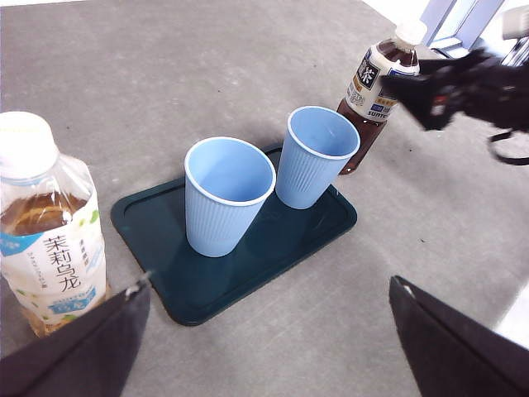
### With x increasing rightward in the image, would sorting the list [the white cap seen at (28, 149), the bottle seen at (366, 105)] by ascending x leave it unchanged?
yes

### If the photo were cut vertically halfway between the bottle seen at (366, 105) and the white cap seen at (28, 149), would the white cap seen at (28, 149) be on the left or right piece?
left

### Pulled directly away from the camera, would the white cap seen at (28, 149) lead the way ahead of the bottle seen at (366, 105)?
no

